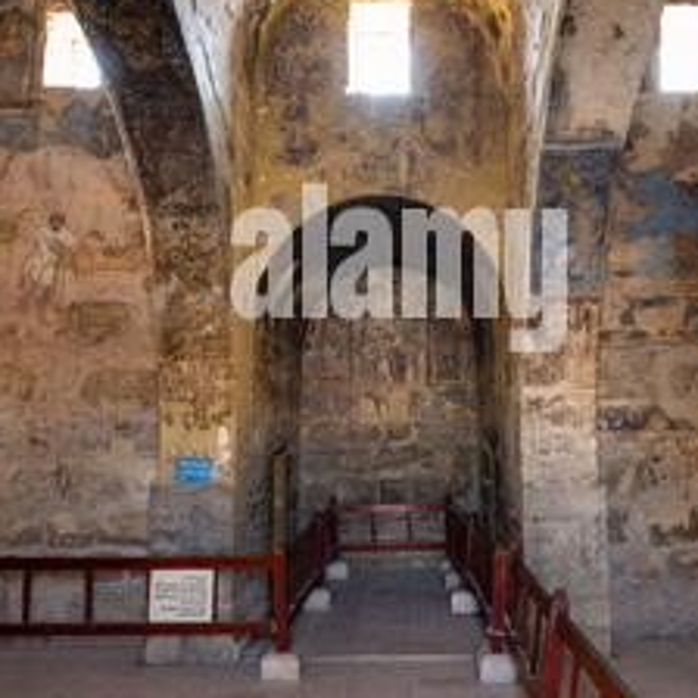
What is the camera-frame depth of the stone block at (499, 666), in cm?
606.2
